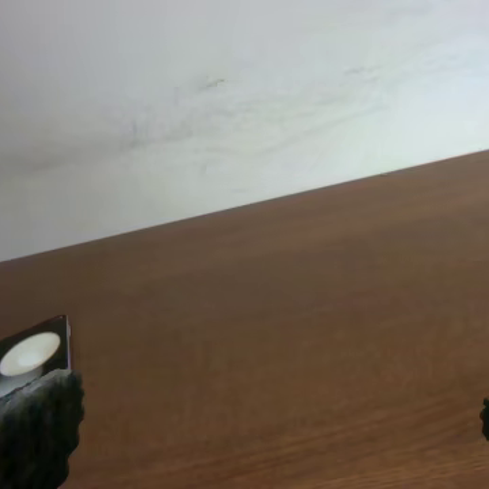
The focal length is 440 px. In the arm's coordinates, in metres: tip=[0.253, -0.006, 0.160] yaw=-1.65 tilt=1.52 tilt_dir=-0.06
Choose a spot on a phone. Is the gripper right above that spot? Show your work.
Phone: pixel (31, 352)
Where the gripper would land: below the image
Gap right in the image ≈ -0.297 m
Gap up in the image ≈ 0.251 m
Image right, in the arm's axes = (cos(yaw), sin(yaw)) = (cos(-1.65), sin(-1.65)) = (-0.079, -0.997)
Image up, in the arm's axes = (-sin(yaw), cos(yaw)) = (0.997, -0.079)
Move = gap right · image right + gap up · image up = -0.297 · (-0.079, -0.997) + 0.251 · (0.997, -0.079) = (0.274, 0.276) m
Goal = tip + move = (0.253, -0.006) + (0.274, 0.276) = (0.527, 0.270) m
Distance to move = √(0.274² + 0.276²) = 0.389 m
Lined up (within 0.02 m)? 0.389 ≥ 0.02, so no
